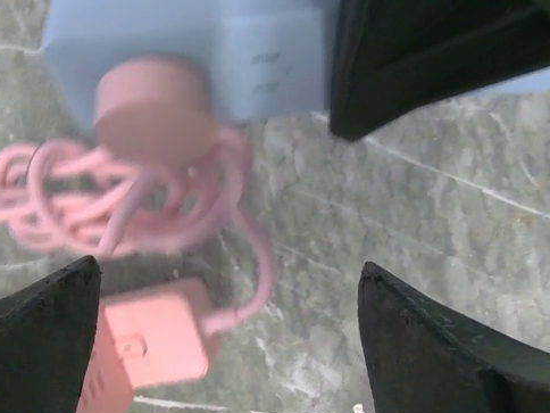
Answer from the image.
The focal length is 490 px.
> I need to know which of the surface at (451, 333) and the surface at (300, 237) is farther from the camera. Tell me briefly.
Probably the surface at (300, 237).
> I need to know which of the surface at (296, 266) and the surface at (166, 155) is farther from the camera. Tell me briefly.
Probably the surface at (296, 266).
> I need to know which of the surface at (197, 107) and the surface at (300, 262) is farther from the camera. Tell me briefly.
Probably the surface at (300, 262).
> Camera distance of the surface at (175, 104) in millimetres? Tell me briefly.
Its depth is about 135mm.
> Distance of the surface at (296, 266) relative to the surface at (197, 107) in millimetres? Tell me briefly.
It comes to 158mm.
